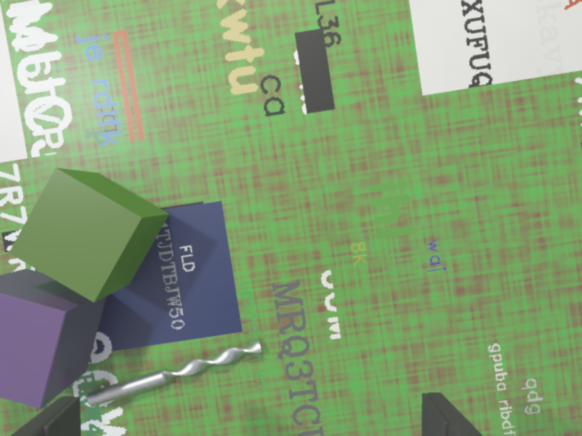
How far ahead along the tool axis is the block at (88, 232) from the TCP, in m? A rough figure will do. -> 0.04 metres
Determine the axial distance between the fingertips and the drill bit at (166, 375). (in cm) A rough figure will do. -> 7 centimetres
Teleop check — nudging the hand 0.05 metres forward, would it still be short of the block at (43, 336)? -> no
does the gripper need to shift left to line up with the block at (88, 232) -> yes
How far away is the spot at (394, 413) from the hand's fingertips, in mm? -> 97 millimetres
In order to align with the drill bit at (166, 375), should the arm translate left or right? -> left
